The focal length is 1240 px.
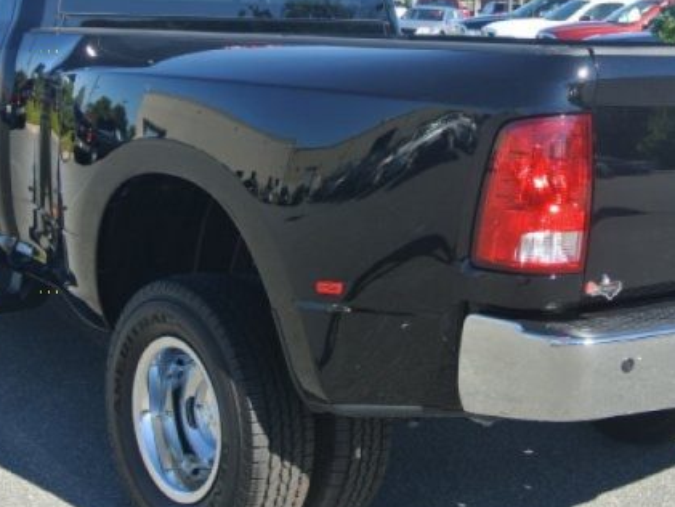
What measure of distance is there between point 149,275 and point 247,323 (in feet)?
2.92

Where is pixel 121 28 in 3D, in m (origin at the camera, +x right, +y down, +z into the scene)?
(-0.83, -0.86, 4.72)

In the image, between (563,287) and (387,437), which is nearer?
(563,287)

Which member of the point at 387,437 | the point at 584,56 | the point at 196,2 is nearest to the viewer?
the point at 584,56

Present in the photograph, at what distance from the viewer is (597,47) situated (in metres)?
3.17

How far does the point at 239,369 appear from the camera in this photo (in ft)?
11.0

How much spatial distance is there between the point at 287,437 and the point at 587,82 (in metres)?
1.27

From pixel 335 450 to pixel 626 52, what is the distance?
1342 millimetres

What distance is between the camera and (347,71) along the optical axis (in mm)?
3185

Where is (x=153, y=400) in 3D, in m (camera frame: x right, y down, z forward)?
(-0.56, 0.45, 3.81)

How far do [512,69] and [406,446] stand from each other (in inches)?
82.6

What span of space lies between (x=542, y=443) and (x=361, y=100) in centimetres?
201

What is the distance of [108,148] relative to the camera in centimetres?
389

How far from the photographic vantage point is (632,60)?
115 inches

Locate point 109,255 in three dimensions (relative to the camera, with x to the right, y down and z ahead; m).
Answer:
(-0.75, 0.01, 4.12)

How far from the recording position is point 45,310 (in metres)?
6.36

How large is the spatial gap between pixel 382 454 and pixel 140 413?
79 centimetres

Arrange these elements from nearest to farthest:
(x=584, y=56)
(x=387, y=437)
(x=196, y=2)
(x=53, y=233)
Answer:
(x=584, y=56), (x=387, y=437), (x=53, y=233), (x=196, y=2)

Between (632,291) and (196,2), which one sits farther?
(196,2)

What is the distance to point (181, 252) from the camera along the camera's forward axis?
417 centimetres

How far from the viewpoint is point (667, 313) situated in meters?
3.04

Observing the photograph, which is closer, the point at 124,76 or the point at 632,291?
the point at 632,291

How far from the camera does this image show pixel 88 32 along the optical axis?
164 inches
